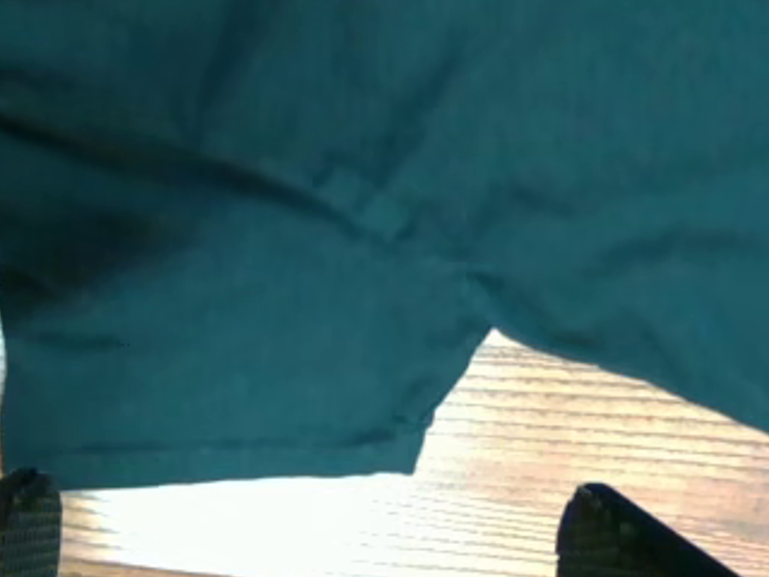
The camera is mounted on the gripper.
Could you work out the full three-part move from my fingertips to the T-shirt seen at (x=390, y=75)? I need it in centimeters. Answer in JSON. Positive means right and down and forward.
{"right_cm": 2, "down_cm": -1, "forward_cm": 16}
